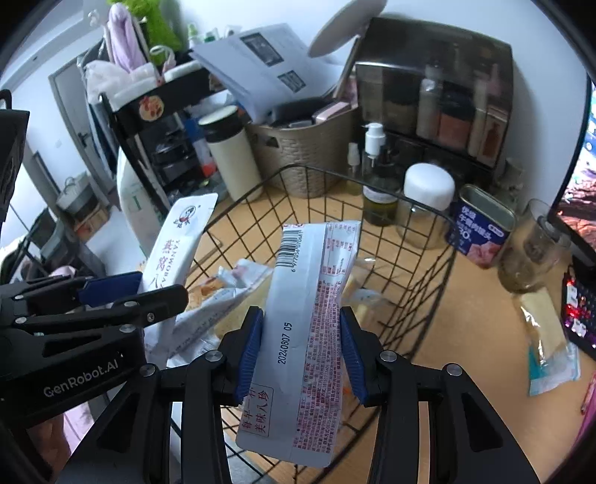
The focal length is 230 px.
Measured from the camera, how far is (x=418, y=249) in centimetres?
30.8

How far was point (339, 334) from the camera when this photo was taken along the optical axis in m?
0.11

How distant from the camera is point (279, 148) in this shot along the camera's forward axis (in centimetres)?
34.1

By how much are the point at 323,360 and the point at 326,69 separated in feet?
1.85

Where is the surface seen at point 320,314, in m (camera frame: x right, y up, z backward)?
(0.012, -0.034, -0.118)

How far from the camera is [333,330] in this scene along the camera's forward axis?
0.11m

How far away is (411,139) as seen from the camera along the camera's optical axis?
30.2cm

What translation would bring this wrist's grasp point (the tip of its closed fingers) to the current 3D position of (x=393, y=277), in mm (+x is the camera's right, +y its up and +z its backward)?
(127, 1, -157)

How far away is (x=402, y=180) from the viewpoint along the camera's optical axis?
0.973 ft

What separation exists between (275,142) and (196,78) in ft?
0.63

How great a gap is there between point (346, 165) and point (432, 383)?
38.8cm

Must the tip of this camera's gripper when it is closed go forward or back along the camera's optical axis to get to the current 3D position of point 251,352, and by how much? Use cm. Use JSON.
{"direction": "back", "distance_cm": 3.9}

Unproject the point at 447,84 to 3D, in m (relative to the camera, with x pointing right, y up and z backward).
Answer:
(0.208, 0.229, -0.202)

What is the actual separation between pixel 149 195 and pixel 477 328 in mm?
557

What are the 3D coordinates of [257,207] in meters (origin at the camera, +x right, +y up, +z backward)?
(-0.073, 0.081, -0.423)

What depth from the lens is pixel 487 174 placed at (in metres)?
0.24

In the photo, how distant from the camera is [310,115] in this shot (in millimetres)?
317

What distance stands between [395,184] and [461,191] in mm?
100

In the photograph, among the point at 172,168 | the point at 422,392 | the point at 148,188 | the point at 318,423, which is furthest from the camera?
the point at 172,168

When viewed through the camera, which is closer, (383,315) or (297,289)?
(297,289)

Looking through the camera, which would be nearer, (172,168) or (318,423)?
(318,423)

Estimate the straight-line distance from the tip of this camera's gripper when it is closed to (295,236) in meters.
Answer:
0.05

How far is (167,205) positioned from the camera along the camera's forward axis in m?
0.39

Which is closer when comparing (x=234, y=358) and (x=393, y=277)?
(x=234, y=358)

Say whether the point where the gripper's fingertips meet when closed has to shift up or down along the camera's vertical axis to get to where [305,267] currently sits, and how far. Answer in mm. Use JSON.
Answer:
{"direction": "up", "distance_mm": 26}

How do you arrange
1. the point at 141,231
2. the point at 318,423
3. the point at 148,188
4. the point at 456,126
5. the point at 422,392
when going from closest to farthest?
1. the point at 422,392
2. the point at 318,423
3. the point at 456,126
4. the point at 148,188
5. the point at 141,231

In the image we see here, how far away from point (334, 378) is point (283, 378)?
0.03 metres
